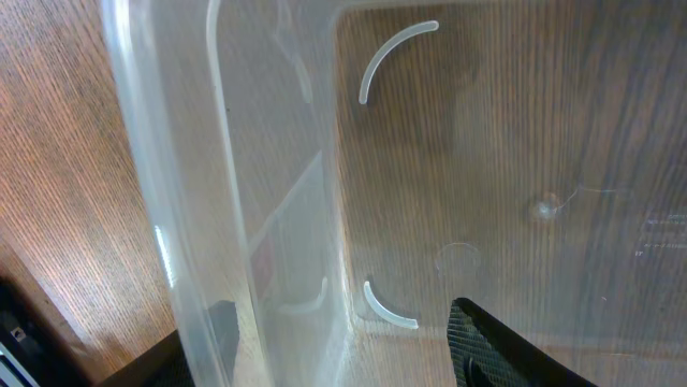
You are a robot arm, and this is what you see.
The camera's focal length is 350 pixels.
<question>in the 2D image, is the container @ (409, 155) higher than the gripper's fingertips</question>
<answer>Yes.</answer>
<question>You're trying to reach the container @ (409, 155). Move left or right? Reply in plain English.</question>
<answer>Compared with the jaws, the container @ (409, 155) is off to the right.</answer>
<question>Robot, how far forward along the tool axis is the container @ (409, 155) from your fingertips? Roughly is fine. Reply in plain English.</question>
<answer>Along the gripper's pointing direction, the container @ (409, 155) lies ahead of the fingertips by 7 centimetres.</answer>
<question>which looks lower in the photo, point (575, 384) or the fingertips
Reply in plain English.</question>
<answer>Point (575, 384) is lower in the photo.</answer>
